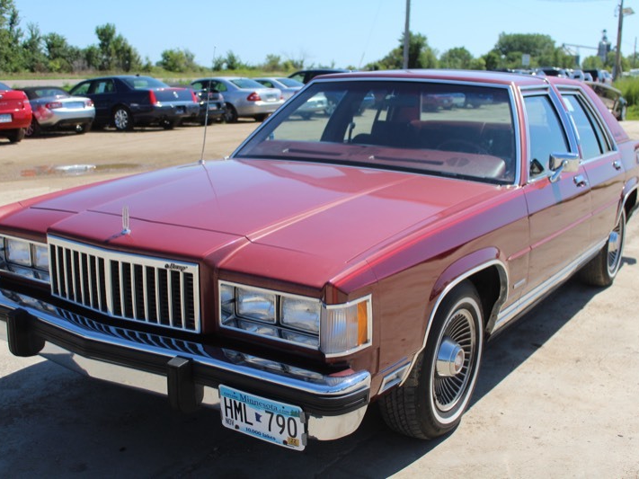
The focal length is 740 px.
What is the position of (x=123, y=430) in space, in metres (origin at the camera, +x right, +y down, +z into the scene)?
(-0.95, 0.93, 3.56)

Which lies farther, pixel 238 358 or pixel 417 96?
pixel 417 96

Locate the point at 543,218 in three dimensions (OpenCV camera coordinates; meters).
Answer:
(1.23, -0.11, 4.09)

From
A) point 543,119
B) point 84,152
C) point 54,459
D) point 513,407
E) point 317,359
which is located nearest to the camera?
point 317,359

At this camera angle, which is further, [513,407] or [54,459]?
[513,407]

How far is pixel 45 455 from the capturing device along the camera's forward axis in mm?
3315

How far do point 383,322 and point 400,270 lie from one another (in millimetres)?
221

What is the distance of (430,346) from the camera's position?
320 cm

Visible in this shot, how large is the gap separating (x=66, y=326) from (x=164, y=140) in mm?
14401

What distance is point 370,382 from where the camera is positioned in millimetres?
2740

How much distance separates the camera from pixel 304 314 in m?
2.73

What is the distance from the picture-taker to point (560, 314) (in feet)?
17.7

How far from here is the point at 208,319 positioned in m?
2.86

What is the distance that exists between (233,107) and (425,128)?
18.3 metres

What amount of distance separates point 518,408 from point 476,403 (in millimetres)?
211

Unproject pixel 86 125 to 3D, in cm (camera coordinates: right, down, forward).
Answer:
(-592, -290, 1865)

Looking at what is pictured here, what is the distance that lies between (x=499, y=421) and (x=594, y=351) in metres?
1.29

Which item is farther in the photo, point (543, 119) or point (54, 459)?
point (543, 119)

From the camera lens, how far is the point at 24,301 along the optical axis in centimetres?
335

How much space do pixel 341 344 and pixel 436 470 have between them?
3.14ft

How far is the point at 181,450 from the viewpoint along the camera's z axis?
337 cm

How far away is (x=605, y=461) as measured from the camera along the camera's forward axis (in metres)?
3.35

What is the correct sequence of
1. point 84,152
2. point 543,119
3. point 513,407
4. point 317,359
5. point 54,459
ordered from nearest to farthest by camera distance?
point 317,359
point 54,459
point 513,407
point 543,119
point 84,152
